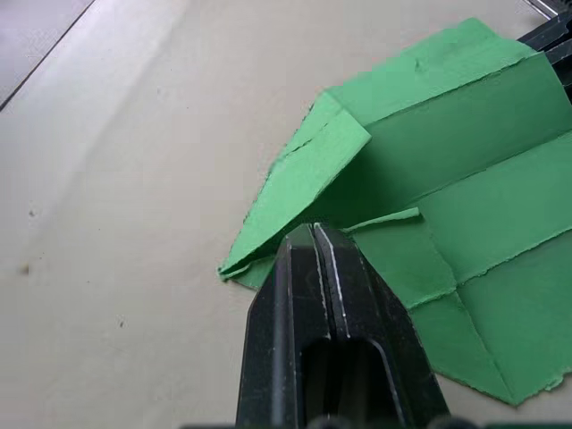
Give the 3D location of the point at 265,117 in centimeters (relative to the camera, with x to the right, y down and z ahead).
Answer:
(-0.9, -4.2, 15.4)

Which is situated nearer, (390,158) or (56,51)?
(390,158)

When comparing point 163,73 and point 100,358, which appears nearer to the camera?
point 100,358

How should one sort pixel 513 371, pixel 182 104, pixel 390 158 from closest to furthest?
pixel 513 371 < pixel 390 158 < pixel 182 104

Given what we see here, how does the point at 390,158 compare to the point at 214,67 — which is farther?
the point at 214,67

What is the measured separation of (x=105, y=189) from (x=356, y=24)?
0.147 m

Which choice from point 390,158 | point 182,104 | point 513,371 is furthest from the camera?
point 182,104

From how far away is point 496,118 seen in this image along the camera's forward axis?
13.0 centimetres

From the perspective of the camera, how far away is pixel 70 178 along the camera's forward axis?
145 millimetres

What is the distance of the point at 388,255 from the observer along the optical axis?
0.355ft

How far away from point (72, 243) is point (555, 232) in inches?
6.56

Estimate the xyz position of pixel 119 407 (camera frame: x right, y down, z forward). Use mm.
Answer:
(-50, 57, 103)

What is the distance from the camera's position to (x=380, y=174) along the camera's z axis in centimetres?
12.1

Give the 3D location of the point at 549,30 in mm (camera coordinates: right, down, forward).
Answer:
(113, -79, 149)

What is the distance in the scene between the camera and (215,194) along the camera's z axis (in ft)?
0.445

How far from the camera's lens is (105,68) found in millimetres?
179

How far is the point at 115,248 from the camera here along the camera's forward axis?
0.127m

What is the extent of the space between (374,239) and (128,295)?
8.4 centimetres

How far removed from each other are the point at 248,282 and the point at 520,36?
0.177 meters

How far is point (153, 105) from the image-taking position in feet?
0.537

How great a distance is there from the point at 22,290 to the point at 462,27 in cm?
20.8

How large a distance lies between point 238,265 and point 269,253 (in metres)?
0.012

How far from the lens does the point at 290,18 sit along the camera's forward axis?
18.9 cm
